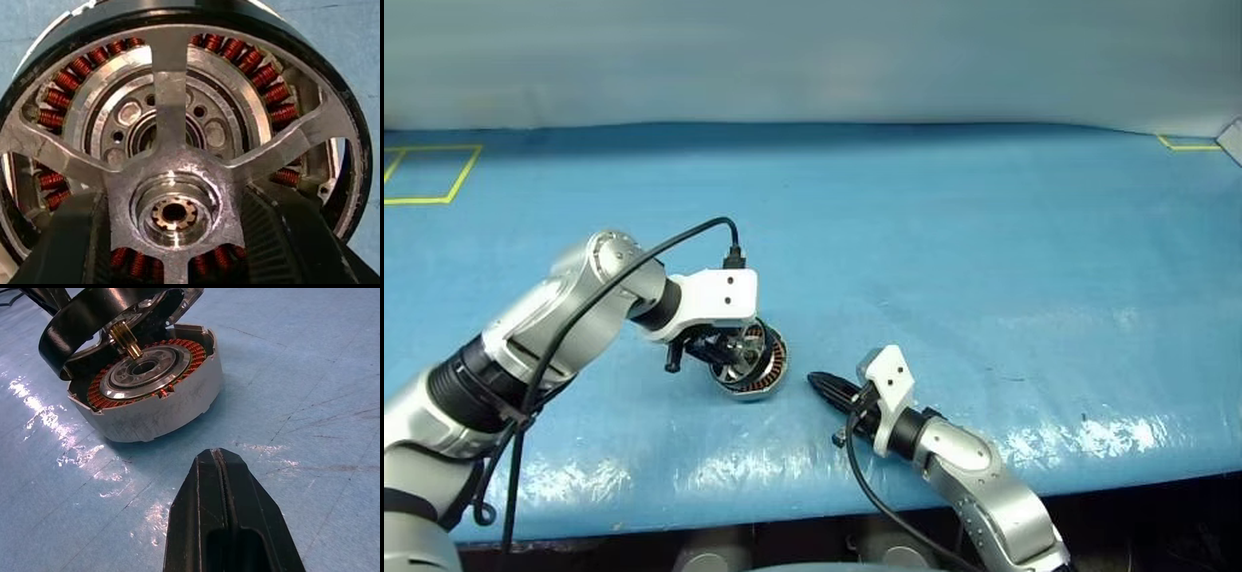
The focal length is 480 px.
I'm trying to tell which is farther from the camera, the spoked rotor @ [163, 100] or the point at [63, 272]. The spoked rotor @ [163, 100]
How far into the scene is the point at [295, 207], counting from the camera (centimetres)? 8.1 cm
Check whether the distance from the camera to the point at [374, 39] exceeds 30 cm. Nope
Need depth of the point at [290, 199] from the camera. Report lengths in centimetres. 8.4 cm
How far does the point at [138, 251] lie from the point of view of this shot (centimetres)? 11.1 cm
Which object, the point at [170, 211] or the point at [279, 215], has more distance to the camera? The point at [170, 211]
